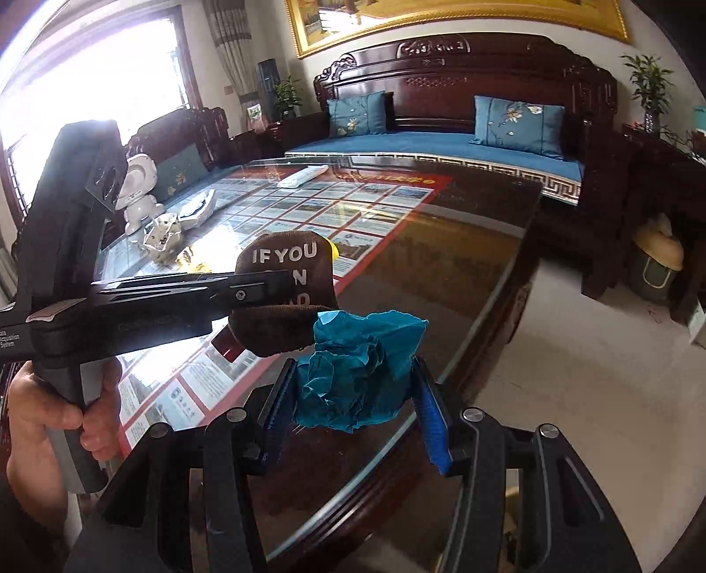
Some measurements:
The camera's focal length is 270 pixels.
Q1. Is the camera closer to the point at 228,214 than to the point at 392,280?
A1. no

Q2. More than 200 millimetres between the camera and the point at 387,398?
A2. no

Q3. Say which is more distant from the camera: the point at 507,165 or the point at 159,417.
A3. the point at 507,165

